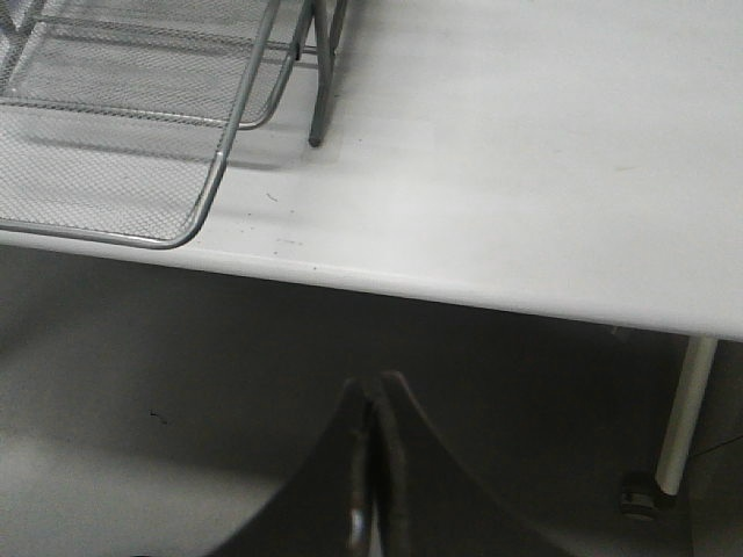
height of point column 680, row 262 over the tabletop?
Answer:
About 0mm
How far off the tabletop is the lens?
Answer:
About 364mm
